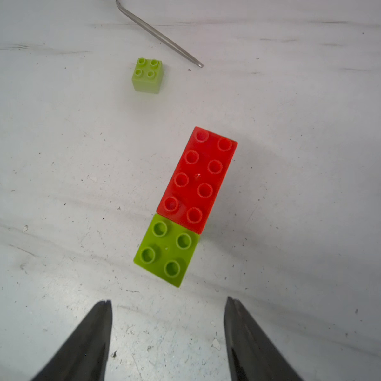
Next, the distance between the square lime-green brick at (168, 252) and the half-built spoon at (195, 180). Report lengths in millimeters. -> roughly 46 mm
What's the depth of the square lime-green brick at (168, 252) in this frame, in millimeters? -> roughly 127 mm
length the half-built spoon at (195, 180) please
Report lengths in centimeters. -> roughly 9.3 cm
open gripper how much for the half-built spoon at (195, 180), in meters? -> roughly 0.031 m
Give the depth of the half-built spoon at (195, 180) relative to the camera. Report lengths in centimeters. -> roughly 13.9 cm
